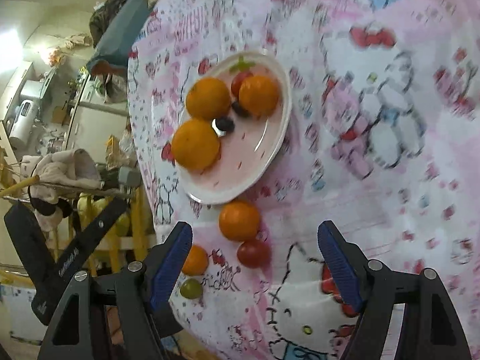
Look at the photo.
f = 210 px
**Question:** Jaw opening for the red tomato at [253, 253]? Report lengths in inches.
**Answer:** approximately 1.3 in

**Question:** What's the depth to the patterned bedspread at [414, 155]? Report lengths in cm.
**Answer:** approximately 12.2 cm

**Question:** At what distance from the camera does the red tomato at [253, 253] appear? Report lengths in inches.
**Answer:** approximately 7.4 in

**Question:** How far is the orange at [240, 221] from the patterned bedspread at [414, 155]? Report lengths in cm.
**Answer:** approximately 16.3 cm

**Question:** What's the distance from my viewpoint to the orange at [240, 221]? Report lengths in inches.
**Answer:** approximately 7.6 in

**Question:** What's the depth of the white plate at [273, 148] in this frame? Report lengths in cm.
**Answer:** approximately 18.2 cm

